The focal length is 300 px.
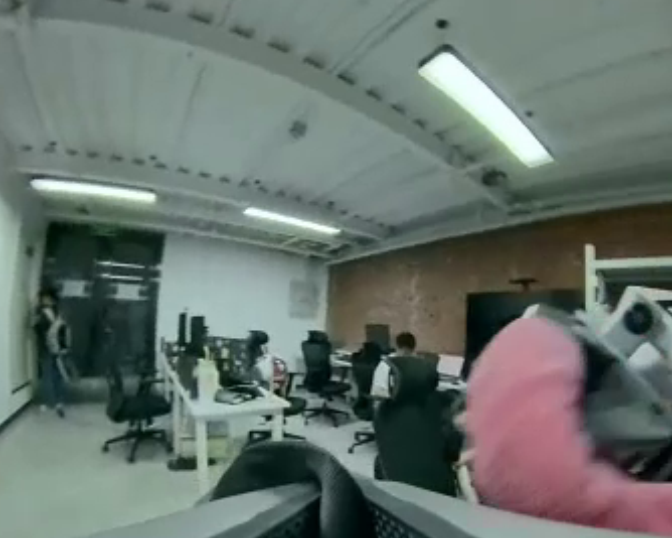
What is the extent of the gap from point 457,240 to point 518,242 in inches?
33.37

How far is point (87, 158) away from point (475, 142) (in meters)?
3.901

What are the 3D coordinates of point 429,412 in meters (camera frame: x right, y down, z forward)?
(0.385, 0.570, 1.112)

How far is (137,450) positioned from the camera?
2.308 meters

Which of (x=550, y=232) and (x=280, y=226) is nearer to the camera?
(x=550, y=232)

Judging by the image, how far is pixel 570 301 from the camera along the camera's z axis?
89.61 inches

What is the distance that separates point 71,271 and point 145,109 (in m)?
3.126

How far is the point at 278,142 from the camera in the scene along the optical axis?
2.876m

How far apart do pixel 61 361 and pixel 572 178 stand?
261.18 inches

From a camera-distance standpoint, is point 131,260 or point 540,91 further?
point 131,260

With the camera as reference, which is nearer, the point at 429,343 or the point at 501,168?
the point at 501,168

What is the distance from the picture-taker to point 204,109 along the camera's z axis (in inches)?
94.14

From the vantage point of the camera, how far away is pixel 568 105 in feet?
6.178

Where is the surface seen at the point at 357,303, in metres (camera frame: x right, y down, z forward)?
(0.370, 0.591, 5.316)

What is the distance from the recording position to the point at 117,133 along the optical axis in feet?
8.438

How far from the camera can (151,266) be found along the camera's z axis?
447.7cm

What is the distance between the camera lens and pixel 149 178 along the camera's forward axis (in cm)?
321.0

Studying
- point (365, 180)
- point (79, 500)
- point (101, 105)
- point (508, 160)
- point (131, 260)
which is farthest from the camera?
point (131, 260)

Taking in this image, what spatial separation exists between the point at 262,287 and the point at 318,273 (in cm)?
109.4

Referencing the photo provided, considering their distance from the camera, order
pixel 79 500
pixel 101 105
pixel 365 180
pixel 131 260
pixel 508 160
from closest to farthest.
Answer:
pixel 79 500, pixel 101 105, pixel 508 160, pixel 365 180, pixel 131 260

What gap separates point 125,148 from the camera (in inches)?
110.94

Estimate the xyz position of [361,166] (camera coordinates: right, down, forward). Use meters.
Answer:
(0.260, -1.091, 3.242)

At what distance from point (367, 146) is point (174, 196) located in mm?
2755
